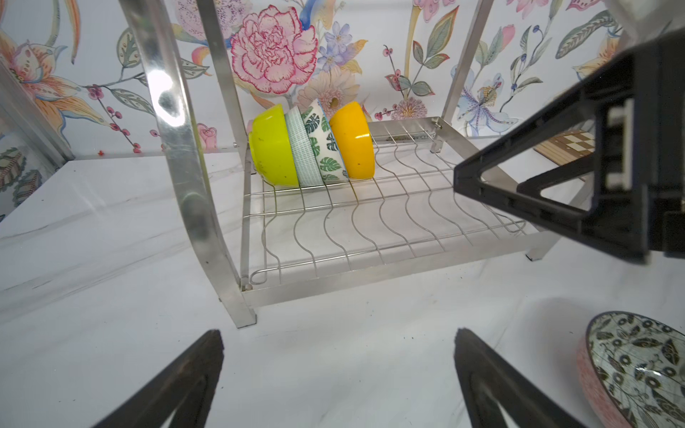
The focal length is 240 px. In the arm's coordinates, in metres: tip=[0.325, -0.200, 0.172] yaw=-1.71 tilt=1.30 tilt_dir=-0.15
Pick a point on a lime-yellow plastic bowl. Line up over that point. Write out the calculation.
Lime-yellow plastic bowl: at (269, 141)
Spot straight below the gripper: (330, 425)
Error right in the picture ≈ -0.081 m
Error up in the picture ≈ 0.241 m
Picture right, in the arm's axes = (cos(yaw), sin(yaw)) = (cos(-1.71), sin(-1.71)) = (-0.139, -0.990)
Picture up, in the arm's axes = (-sin(yaw), cos(yaw)) = (0.990, -0.139)
Move = error right * picture right + error up * picture up = -0.081 * (-0.139, -0.990) + 0.241 * (0.990, -0.139) = (0.250, 0.047) m
Goal = tip + move = (0.325, -0.200) + (0.250, 0.047) = (0.575, -0.153) m
Length of the move = sqrt(0.250^2 + 0.047^2) = 0.254 m
Lined up to begin with (within 0.02 m)? 0.254 >= 0.02, so no
